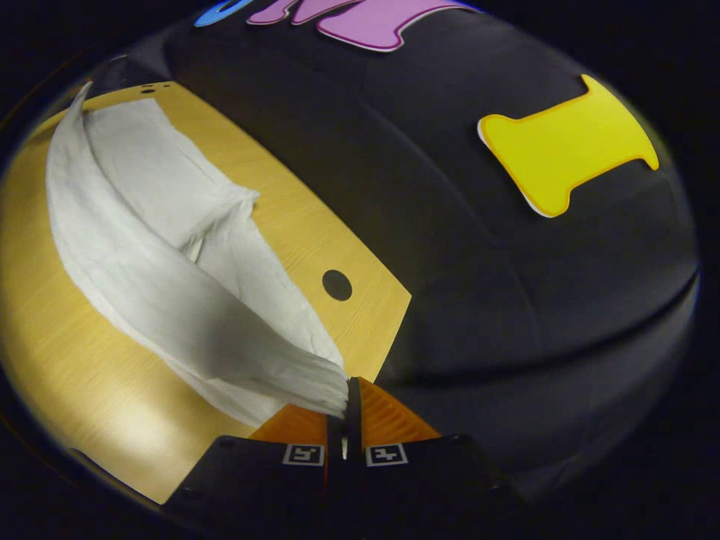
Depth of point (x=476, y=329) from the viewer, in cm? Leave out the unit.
40

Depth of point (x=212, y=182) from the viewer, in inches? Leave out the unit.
11

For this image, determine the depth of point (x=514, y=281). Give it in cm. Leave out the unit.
32

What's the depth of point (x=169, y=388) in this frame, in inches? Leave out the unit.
6

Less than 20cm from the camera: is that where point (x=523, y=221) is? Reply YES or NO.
NO

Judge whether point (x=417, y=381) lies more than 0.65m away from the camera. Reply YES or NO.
NO

